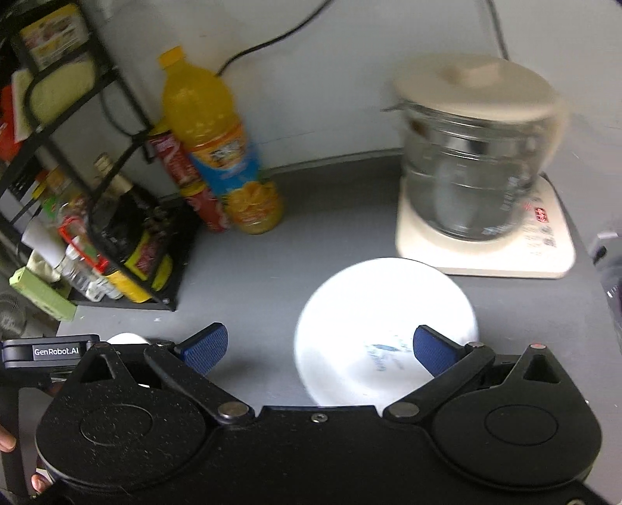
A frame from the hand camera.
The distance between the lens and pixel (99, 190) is 27 centimetres.
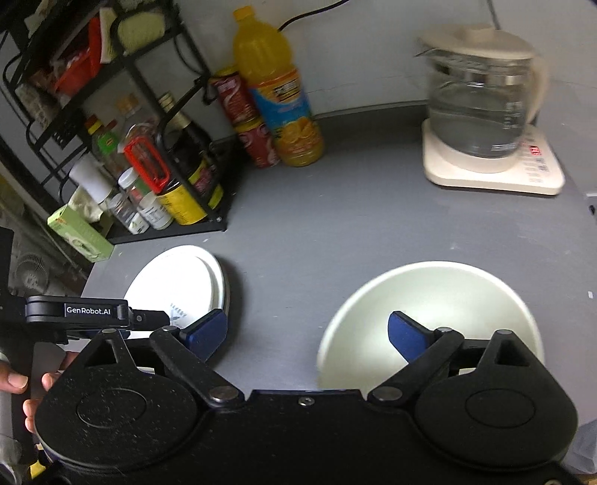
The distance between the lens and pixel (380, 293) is 20 centimetres.
